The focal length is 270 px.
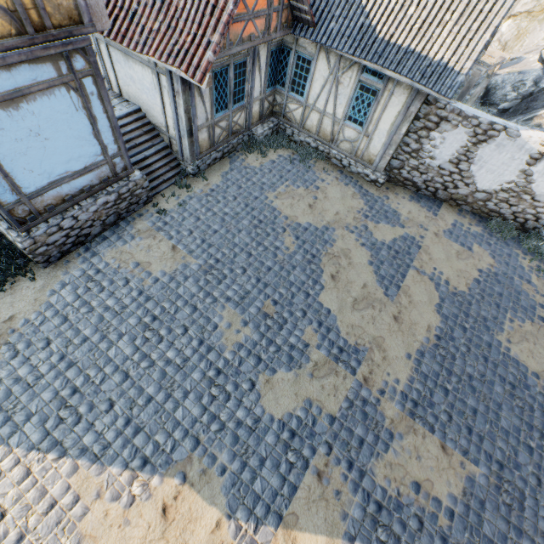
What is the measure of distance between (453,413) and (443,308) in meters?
2.81

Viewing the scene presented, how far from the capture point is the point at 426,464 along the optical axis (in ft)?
18.5

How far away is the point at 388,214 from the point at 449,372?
211 inches

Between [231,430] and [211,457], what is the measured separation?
0.57 metres

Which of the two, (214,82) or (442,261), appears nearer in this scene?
(214,82)

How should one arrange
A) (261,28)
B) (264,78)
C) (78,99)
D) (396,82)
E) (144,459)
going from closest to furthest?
(144,459)
(78,99)
(261,28)
(396,82)
(264,78)

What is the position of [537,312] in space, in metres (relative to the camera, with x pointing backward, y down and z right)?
(-8.23, 1.22, 8.03)

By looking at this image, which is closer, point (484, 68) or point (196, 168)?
point (196, 168)

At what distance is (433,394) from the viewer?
6434 millimetres

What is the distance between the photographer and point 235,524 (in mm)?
4723

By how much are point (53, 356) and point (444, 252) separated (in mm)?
11107

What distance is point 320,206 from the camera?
368 inches

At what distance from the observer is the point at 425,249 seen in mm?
8969

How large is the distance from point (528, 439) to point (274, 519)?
5.97 metres

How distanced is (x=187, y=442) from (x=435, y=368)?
5991 millimetres

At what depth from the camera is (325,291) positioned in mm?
7543

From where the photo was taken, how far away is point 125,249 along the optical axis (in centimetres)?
733

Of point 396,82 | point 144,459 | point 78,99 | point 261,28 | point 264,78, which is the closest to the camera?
point 144,459

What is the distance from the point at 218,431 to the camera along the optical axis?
213 inches

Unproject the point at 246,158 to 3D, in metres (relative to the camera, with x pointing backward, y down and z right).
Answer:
(-10.16, -4.24, -0.94)

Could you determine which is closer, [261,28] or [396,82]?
[261,28]

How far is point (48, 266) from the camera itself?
6.74 meters

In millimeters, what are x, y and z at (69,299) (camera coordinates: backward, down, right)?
(-6395, 649, -4766)
